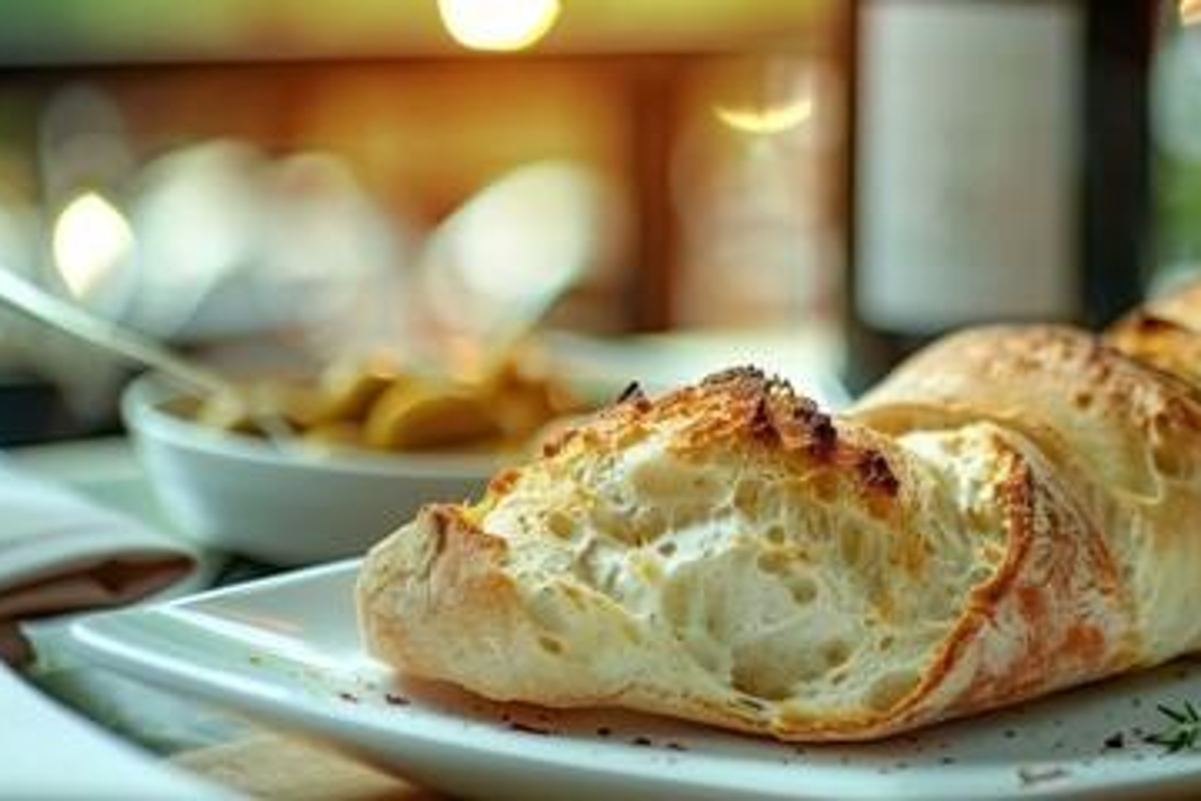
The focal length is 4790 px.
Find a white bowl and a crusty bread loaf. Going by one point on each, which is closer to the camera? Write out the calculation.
White bowl: at (281, 485), depth ~ 102.9 cm
Crusty bread loaf: at (979, 518), depth ~ 86.5 cm
Comparison: 86.5 < 102.9
Closer: crusty bread loaf
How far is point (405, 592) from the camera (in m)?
0.839
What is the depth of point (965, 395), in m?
0.933
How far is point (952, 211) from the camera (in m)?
1.216
